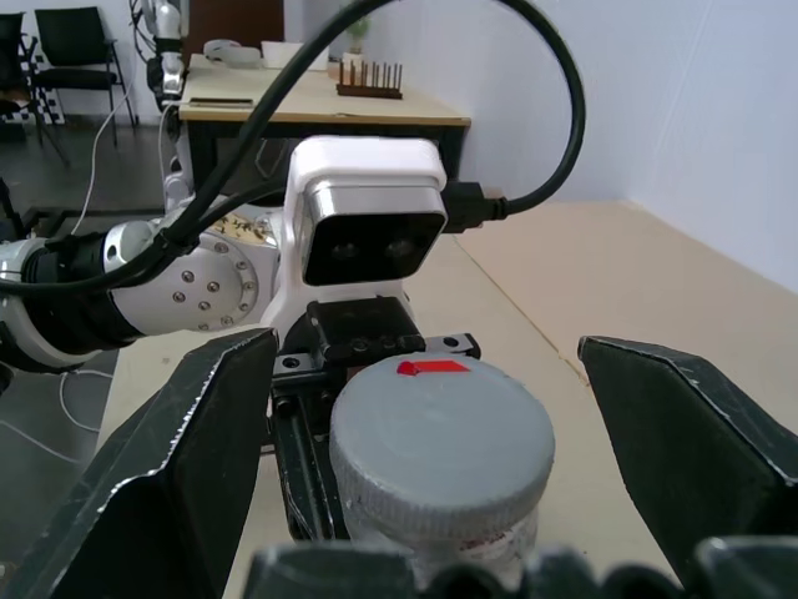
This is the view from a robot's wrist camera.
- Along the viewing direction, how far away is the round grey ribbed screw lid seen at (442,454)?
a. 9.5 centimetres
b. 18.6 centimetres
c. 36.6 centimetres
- a
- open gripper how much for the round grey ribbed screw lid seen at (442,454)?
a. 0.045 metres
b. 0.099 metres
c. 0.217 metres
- a
